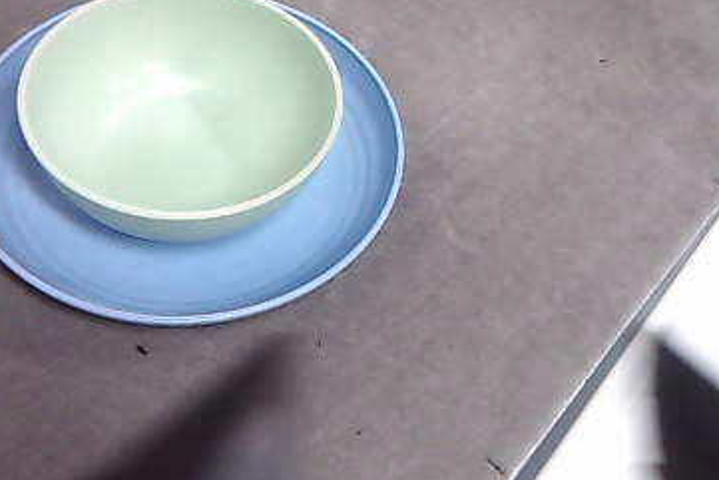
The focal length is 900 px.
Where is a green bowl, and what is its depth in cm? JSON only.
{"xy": [180, 106], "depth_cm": 46.2}
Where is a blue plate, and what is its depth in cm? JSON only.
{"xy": [112, 275], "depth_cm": 39.9}
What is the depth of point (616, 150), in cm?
51.6
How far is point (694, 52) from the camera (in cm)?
58.7
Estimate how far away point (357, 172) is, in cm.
45.6
